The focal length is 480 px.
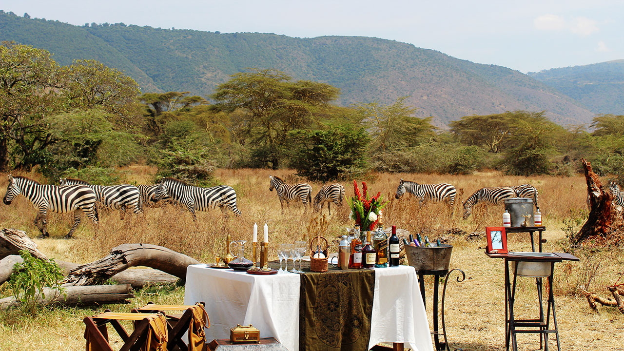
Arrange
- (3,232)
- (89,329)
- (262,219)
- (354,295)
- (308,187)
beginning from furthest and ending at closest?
(308,187) > (262,219) > (3,232) > (354,295) > (89,329)

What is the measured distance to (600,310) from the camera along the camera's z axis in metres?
5.41

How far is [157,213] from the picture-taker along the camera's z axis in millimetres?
9570

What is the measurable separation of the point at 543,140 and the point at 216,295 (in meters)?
30.2

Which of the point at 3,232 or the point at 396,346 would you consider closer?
the point at 396,346

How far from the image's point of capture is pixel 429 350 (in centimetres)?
389

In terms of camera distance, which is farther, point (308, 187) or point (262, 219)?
point (308, 187)

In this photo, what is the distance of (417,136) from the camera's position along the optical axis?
32188mm

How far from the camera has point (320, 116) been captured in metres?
29.5

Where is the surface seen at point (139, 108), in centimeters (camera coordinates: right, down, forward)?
(-1232, -479, 3438)

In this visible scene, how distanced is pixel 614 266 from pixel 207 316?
6534 millimetres

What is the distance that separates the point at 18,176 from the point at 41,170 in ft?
26.5

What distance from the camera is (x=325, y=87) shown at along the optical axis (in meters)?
30.6

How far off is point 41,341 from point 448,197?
10908 mm

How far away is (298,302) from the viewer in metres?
3.50

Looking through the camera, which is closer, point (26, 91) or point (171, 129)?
point (26, 91)

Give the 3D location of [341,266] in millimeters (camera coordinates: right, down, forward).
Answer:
(232, 719, 3783)

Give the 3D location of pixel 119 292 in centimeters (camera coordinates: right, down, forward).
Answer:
(-207, 126, 517)

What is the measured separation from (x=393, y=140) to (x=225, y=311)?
2755 cm

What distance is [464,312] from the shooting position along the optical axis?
5508 mm

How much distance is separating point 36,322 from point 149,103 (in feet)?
141

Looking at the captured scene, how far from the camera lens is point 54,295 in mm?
4891

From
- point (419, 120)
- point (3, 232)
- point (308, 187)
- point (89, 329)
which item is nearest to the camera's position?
point (89, 329)
